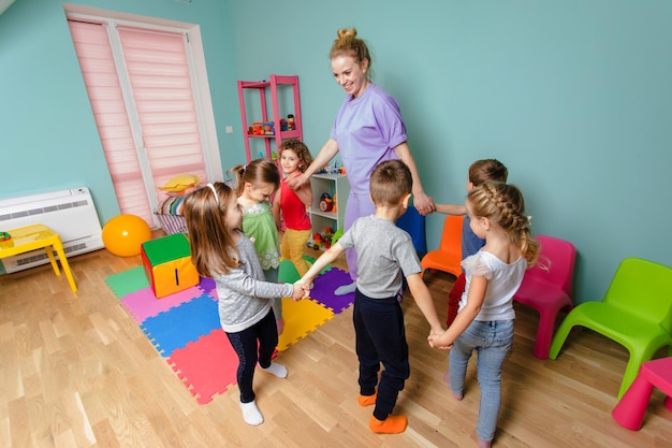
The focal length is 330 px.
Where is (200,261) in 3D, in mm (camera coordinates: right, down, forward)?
(-502, 139, 1215)

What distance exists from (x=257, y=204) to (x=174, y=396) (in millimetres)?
1030

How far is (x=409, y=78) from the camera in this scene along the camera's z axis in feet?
7.85

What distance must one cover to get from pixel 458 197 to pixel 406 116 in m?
0.72

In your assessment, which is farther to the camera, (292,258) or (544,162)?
(292,258)

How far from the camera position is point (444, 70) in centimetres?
222

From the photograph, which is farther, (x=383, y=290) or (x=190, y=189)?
(x=190, y=189)

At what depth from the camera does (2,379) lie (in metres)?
1.76

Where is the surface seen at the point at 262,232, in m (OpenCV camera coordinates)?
(-0.36, 0.04, 1.62)

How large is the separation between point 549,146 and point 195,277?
8.60ft

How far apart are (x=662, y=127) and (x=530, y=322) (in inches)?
48.7

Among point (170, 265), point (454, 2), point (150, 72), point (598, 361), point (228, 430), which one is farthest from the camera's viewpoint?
point (150, 72)

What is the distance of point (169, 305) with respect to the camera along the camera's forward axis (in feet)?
7.79

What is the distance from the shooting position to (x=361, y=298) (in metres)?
1.26

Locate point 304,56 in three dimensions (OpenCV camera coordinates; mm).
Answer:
(-303, -1601, 3141)

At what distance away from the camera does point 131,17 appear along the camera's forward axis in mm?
3404

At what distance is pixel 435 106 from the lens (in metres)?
2.33

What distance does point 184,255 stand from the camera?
8.34ft

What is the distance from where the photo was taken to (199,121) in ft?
13.8

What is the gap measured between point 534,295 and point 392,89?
171 centimetres

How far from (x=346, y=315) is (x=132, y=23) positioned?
377cm

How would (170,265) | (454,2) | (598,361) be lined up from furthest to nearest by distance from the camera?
(170,265) > (454,2) > (598,361)

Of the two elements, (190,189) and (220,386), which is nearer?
(220,386)
